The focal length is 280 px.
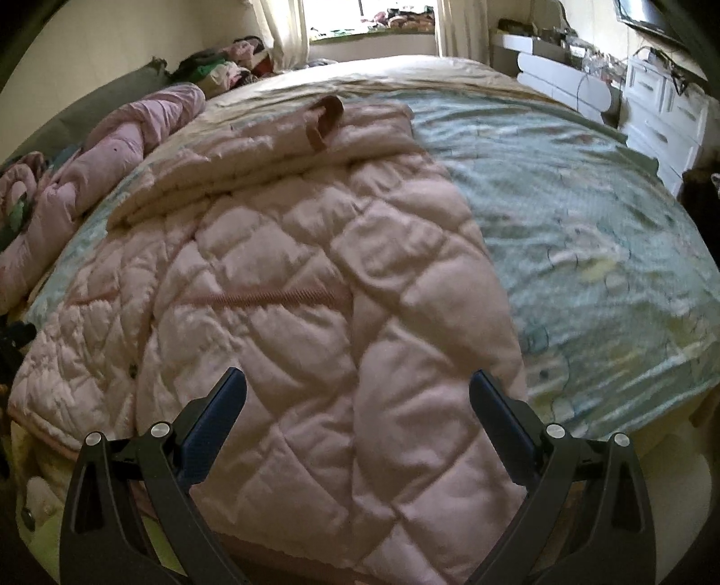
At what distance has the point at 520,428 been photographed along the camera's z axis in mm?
67

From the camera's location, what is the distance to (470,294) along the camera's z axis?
13.9cm

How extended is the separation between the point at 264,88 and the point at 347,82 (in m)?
0.664

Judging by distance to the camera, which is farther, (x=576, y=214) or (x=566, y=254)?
(x=576, y=214)

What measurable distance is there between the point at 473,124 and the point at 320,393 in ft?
1.531

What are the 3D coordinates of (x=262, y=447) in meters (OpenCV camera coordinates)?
(-0.050, 0.080, 0.123)

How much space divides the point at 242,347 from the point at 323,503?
3.88 inches

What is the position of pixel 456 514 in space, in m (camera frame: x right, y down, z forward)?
(0.043, 0.096, 0.087)

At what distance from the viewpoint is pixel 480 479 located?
0.095 meters

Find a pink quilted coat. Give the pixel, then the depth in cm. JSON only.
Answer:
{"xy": [314, 279], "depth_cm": 17.4}

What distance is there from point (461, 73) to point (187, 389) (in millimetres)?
1158

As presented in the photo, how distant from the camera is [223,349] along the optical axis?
0.152 metres

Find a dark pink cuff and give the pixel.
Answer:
(324, 116)

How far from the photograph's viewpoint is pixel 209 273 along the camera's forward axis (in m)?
0.195

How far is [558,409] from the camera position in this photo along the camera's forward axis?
12.3 centimetres

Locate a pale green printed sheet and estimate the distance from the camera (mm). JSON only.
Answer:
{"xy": [585, 215], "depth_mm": 211}

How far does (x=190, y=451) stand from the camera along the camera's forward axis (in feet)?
0.202

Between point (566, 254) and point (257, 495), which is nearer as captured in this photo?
point (257, 495)

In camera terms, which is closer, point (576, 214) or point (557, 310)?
point (557, 310)

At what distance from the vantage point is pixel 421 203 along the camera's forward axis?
0.197 metres
